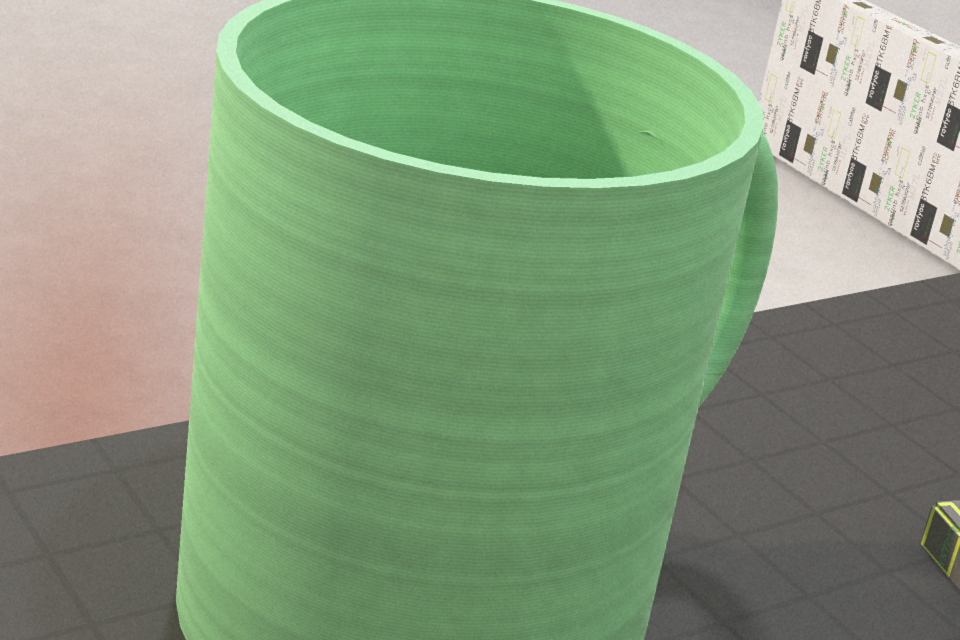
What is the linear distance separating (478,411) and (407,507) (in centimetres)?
2.1

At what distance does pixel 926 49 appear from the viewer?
256.1cm

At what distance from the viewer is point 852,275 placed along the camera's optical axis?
2506mm

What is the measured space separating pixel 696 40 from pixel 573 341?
316.9 centimetres

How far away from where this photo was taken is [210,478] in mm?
293

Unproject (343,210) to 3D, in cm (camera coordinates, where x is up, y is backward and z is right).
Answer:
(1.6, -25.2, -2.0)

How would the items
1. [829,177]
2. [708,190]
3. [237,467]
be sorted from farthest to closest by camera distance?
1. [829,177]
2. [237,467]
3. [708,190]

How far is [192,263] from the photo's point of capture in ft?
7.387

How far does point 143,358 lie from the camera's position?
2026mm

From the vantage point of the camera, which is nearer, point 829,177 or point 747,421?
point 747,421

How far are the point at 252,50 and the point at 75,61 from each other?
8.581ft

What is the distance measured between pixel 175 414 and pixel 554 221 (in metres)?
1.721

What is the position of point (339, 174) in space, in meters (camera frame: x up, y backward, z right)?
(0.021, -0.250, -0.020)

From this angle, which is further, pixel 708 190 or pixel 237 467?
pixel 237 467

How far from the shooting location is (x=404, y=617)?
281 mm

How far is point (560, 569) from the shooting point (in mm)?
282

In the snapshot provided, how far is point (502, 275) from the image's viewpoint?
0.826 feet

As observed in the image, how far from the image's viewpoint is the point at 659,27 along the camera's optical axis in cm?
339.5

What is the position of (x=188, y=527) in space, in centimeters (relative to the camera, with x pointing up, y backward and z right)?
(-3.6, -30.7, -5.1)

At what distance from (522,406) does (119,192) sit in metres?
2.209

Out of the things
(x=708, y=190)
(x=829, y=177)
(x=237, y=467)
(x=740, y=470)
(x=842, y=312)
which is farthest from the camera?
(x=829, y=177)

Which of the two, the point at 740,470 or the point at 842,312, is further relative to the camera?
the point at 842,312

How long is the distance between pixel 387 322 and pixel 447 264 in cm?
1.4
